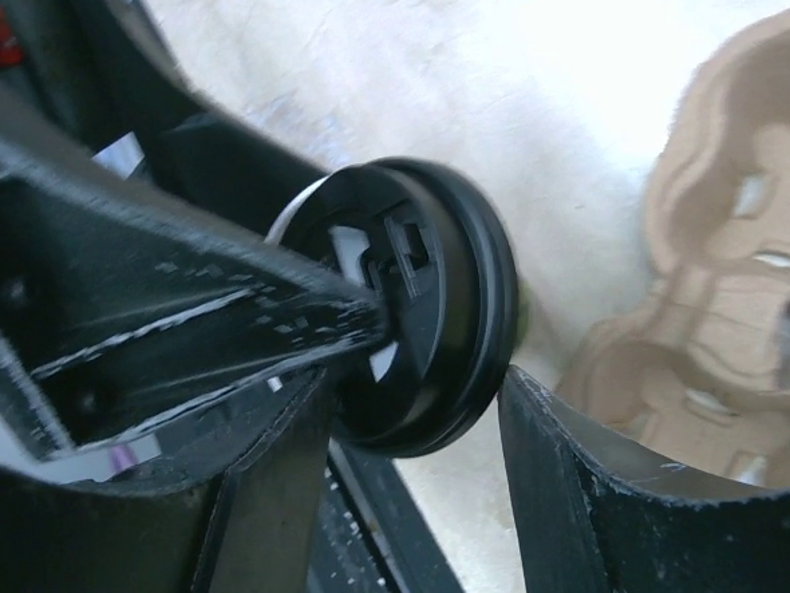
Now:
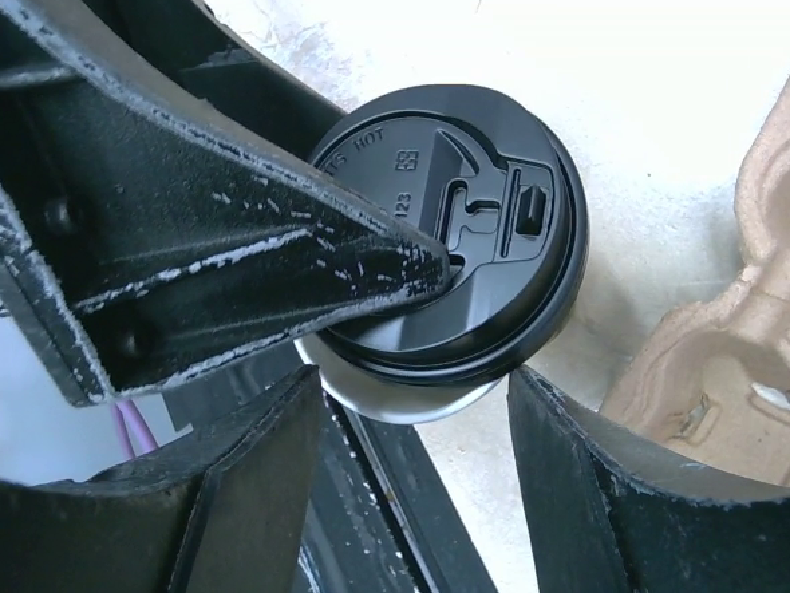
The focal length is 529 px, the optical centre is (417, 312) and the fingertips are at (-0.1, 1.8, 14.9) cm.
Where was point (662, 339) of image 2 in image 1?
[588, 352]
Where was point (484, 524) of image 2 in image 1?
[458, 545]
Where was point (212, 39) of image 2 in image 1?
[184, 105]
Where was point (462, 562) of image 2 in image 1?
[443, 586]
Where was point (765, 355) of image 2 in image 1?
[681, 359]
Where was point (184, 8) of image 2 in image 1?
[156, 82]
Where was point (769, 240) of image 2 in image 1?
[671, 255]
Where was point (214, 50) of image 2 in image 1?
[189, 114]
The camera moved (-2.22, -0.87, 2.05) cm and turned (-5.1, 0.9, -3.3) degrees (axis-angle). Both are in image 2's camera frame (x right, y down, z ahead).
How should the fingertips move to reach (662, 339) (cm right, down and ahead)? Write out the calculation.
Match in image 1: (588, 352)
Lens distortion: small
Corrected for the turn = (588, 352) rotated by (5.1, -0.9, 3.3) degrees = (577, 314)
Disparity in x = 577 - 662 = -85 px
Pixels from centre = 577 - 417 = 160 px
Depth = (focal length * move right - pixels from centre * move ahead) / disparity = (529 * (-2.22) - 160 * 2.05) / (-85) = (-1174.38 - 328) / (-85) = -1502.38 / (-85) = 17.7 cm
Right of the camera = (x - centre x) * depth / focal length = (662 - 417) * 17.7 / 529 = 8.2 cm
Down from the camera = (y - centre y) * depth / focal length = (339 - 312) * 17.7 / 529 = 0.9 cm
From the fingertips = (right, down, depth) - fingertips = (8.2, 0.9, 17.7) - (-0.1, 1.8, 14.9) = (8.3, -0.9, 2.8) cm
Is that point where the fingertips would close? no
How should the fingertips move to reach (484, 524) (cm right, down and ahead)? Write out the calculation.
Match in image 1: (458, 545)
Lens distortion: small
Corrected for the turn = (458, 545) rotated by (5.1, -0.9, 3.3) degrees = (437, 492)
Disparity in x = 437 - 484 = -47 px
Pixels from centre = 437 - 417 = 20 px
Depth = (focal length * move right - pixels from centre * move ahead) / disparity = (529 * (-2.22) - 20 * 2.05) / (-47) = (-1174.38 - 41) / (-47) = -1215.38 / (-47) = 25.9 cm
Right of the camera = (x - centre x) * depth / focal length = (484 - 417) * 25.9 / 529 = 3.3 cm
Down from the camera = (y - centre y) * depth / focal length = (524 - 312) * 25.9 / 529 = 10.4 cm
From the fingertips = (right, down, depth) - fingertips = (3.3, 10.4, 25.9) - (-0.1, 1.8, 14.9) = (3.4, 8.6, 11.0) cm
Is that point where the fingertips would close? no
